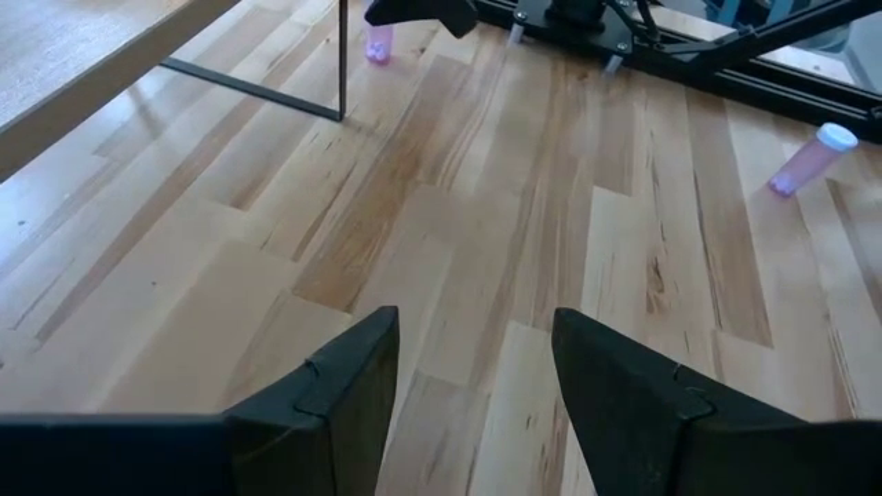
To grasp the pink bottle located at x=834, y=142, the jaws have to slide right.
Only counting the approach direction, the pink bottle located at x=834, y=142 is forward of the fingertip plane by 26 centimetres.
